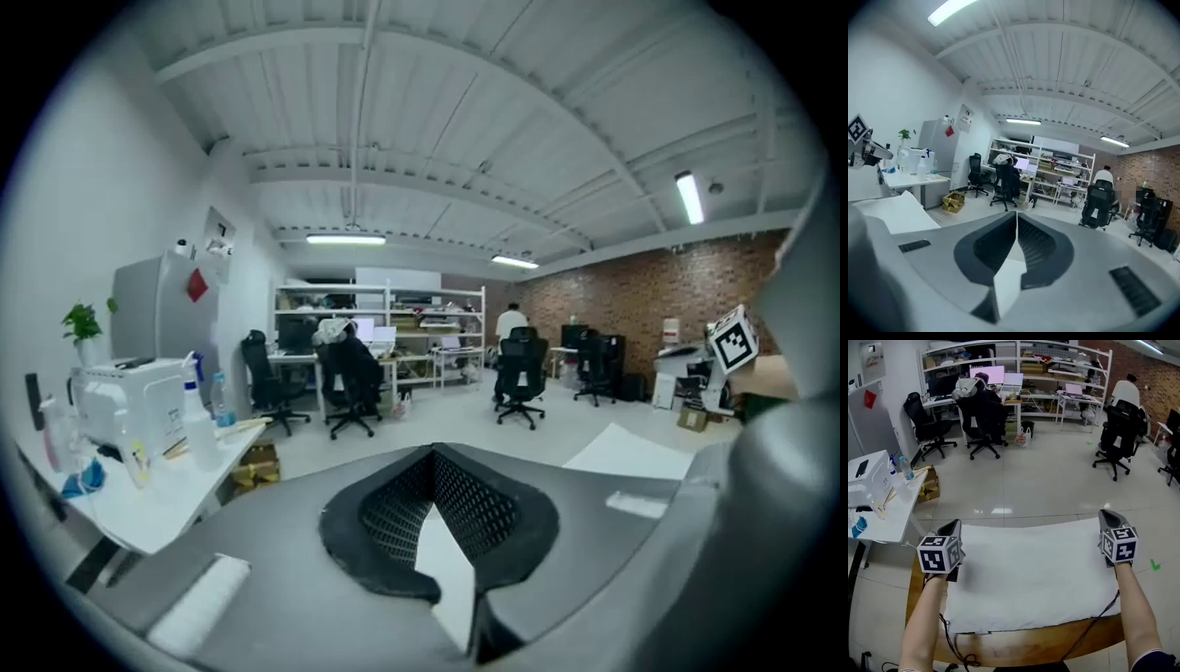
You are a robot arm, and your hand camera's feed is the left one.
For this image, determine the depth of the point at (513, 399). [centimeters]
about 207 cm
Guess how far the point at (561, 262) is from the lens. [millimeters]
about 3616 mm
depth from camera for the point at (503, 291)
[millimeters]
about 5586 mm
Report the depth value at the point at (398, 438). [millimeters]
about 1875 mm
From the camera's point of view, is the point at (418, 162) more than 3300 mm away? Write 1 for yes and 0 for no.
0
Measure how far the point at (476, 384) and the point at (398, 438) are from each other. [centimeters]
about 227 cm
